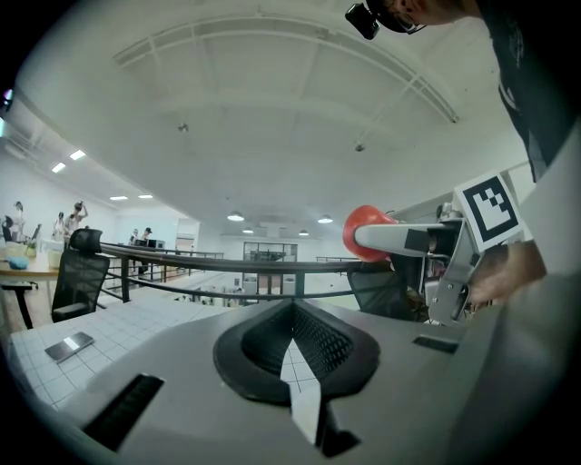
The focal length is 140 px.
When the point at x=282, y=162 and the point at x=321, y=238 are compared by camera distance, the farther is the point at x=321, y=238.
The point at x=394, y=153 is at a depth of 2.63 m.
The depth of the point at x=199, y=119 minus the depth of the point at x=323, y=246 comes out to -5.25 m.
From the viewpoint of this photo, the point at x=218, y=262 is 0.81 m away.
